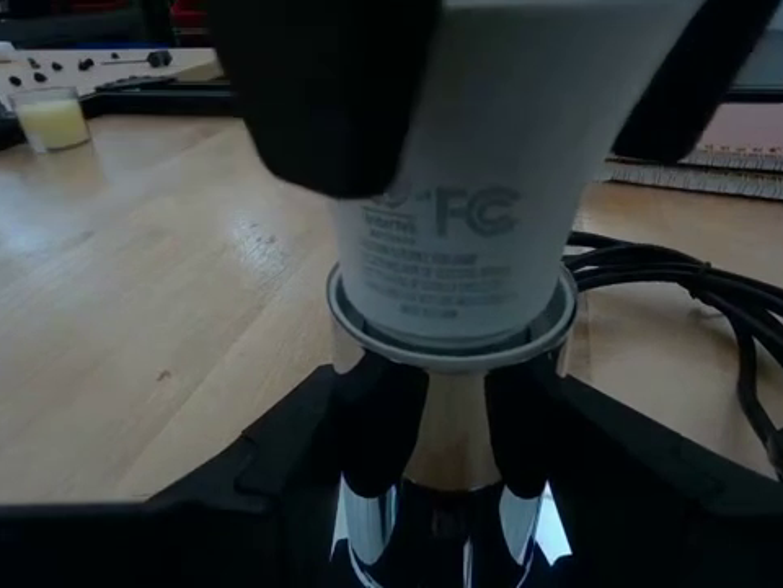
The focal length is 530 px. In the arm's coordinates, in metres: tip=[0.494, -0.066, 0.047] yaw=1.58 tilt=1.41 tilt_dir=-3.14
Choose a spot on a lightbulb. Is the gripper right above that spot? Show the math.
Lightbulb: pixel (455, 245)
Where the gripper would land: (434, 534)
Offset right in the picture ≈ -0.003 m
Offset up in the picture ≈ -0.029 m (measured parallel to the ground, though from here the point appears above the landing spot)
Picture right, in the arm's axes = (cos(yaw), sin(yaw)) = (cos(1.58), sin(1.58)) = (-0.009, 1.000)
Picture up, in the arm's axes = (-sin(yaw), cos(yaw)) = (-1.000, -0.009)
Move = offset right * picture right + offset up * picture up = -0.003 * (-0.009, 1.000) + (-0.029) * (-1.000, -0.009) = (0.029, -0.003) m
Goal = tip + move = (0.494, -0.066) + (0.029, -0.003) = (0.523, -0.069) m
Length of the move = sqrt(0.029^2 + (-0.003)^2) = 0.029 m
Lined up (within 0.02 m)? 0.029 >= 0.02, so no
